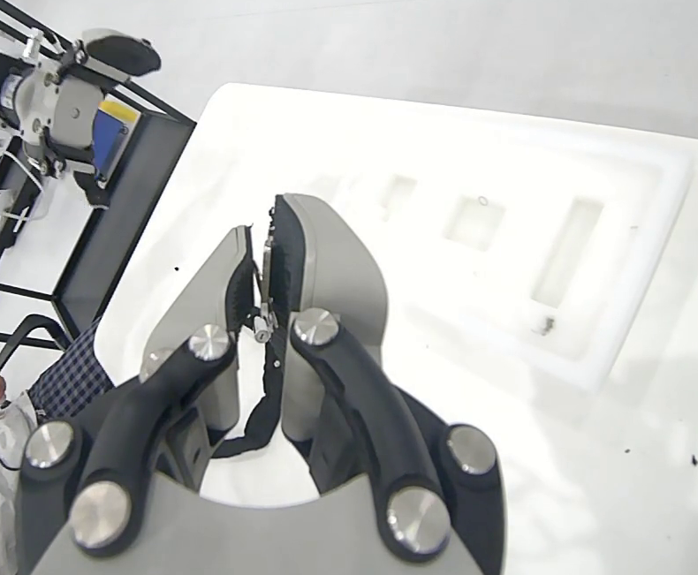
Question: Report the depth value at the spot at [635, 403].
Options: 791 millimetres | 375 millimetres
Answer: 375 millimetres

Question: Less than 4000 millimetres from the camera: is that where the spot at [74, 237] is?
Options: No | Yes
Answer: Yes

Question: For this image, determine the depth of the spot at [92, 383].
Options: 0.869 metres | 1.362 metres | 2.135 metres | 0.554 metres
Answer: 0.869 metres

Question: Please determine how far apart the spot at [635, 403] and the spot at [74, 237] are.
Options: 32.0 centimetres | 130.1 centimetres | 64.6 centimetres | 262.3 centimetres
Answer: 262.3 centimetres

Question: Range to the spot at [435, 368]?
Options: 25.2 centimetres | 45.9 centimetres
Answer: 45.9 centimetres

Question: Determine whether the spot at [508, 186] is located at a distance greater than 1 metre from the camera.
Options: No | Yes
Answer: No

